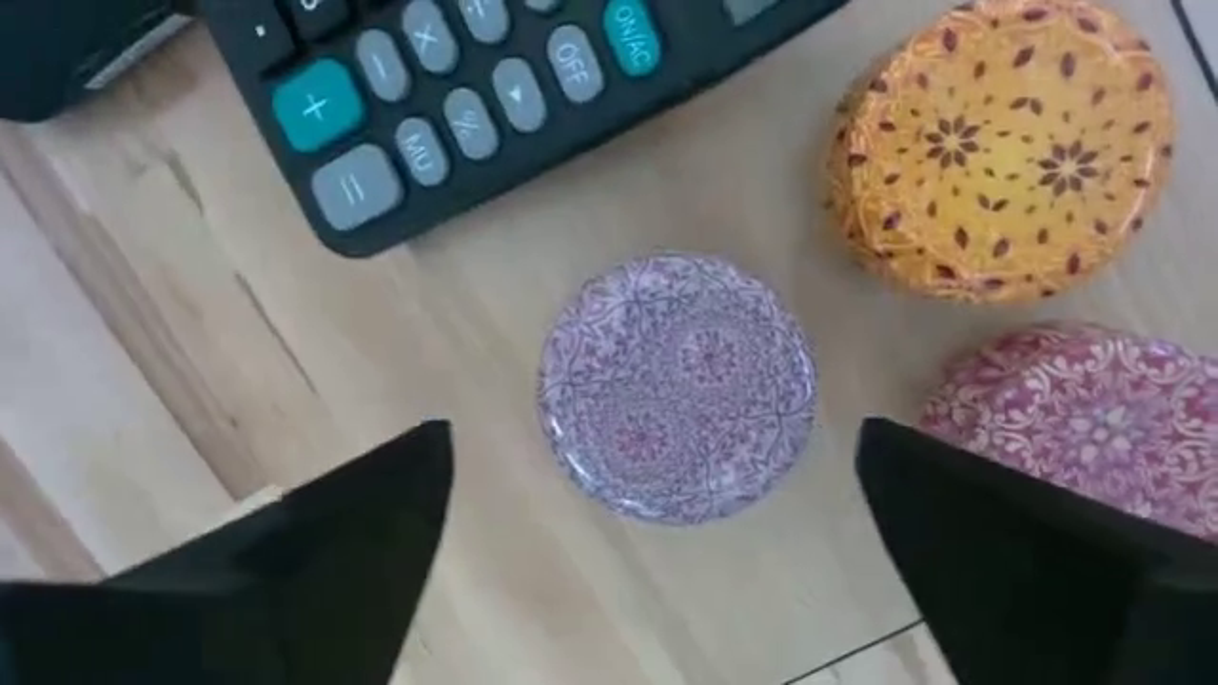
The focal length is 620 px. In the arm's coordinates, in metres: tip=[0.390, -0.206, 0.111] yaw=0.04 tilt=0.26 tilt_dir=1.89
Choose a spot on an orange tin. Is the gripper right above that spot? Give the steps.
Orange tin: at (1005, 147)
Going straight down, the gripper lands at: (657, 363)
Offset right in the image ≈ 0.067 m
Offset up in the image ≈ 0.055 m
Image right, in the arm's axes = (cos(yaw), sin(yaw)) = (cos(0.04), sin(0.04)) = (0.999, 0.040)
Image up, in the arm's axes = (-sin(yaw), cos(yaw)) = (-0.040, 0.999)
Move = offset right · image right + offset up · image up = 0.067 · (0.999, 0.040) + 0.055 · (-0.040, 0.999) = (0.065, 0.058) m
New position = tip + move = (0.390, -0.206) + (0.065, 0.058) = (0.455, -0.148) m
Length of the move = √(0.065² + 0.058²) = 0.087 m
Lined up (within 0.02 m)? 0.087 ≥ 0.02, so no
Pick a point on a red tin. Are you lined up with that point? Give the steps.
Red tin: at (1076, 444)
Going straight down, the gripper lands at: (657, 363)
Offset right in the image ≈ 0.086 m
Offset up in the image ≈ -0.004 m
Image right, in the arm's axes = (cos(yaw), sin(yaw)) = (cos(0.04), sin(0.04)) = (0.999, 0.040)
Image up, in the arm's axes = (-sin(yaw), cos(yaw)) = (-0.040, 0.999)
Move = offset right · image right + offset up · image up = 0.086 · (0.999, 0.040) + (-0.004) · (-0.040, 0.999) = (0.086, -0.001) m
New position = tip + move = (0.390, -0.206) + (0.086, -0.001) = (0.476, -0.207) m
Length of the move = √(0.086² + (-0.001)²) = 0.086 m
Lined up (within 0.02 m)? 0.086 ≥ 0.02, so no
